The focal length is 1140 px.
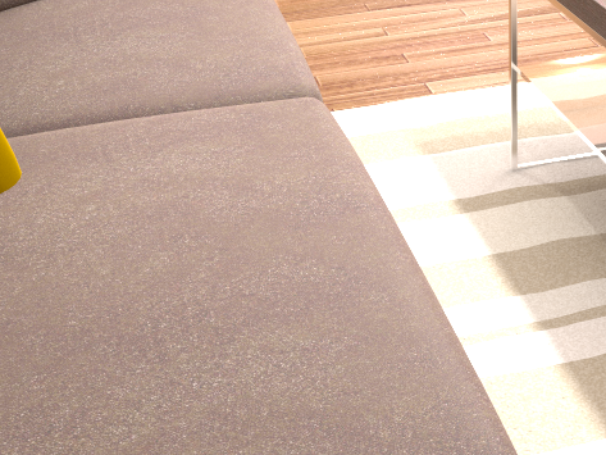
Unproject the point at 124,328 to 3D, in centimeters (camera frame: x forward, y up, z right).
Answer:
(118, -10, -18)

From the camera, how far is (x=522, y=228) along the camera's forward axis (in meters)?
2.45

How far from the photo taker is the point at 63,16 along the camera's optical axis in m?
2.12

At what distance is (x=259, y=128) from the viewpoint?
166 cm

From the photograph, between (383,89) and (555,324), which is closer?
(555,324)

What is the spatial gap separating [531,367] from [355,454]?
3.51 feet

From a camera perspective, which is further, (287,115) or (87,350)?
(287,115)

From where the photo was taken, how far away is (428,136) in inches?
115

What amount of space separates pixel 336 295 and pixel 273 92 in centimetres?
65

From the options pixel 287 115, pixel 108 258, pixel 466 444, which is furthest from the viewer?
pixel 287 115

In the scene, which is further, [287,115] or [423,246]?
[423,246]

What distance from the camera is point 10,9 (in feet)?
7.12

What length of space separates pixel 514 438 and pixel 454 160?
1072 mm

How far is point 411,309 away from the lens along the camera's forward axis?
3.96 ft

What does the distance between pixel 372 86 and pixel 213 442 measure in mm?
2339

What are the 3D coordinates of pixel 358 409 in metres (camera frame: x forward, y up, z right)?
(1.05, -0.17, 0.05)

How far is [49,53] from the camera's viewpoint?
6.50ft

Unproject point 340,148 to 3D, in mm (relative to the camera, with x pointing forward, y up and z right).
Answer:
(1594, 110, 53)

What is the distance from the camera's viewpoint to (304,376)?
1101 millimetres

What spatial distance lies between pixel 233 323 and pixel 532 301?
1.14 meters

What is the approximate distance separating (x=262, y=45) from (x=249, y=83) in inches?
6.8

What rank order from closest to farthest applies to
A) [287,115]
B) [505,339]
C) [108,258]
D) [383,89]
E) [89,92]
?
[108,258], [287,115], [89,92], [505,339], [383,89]

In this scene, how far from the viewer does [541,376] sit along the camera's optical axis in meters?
1.98
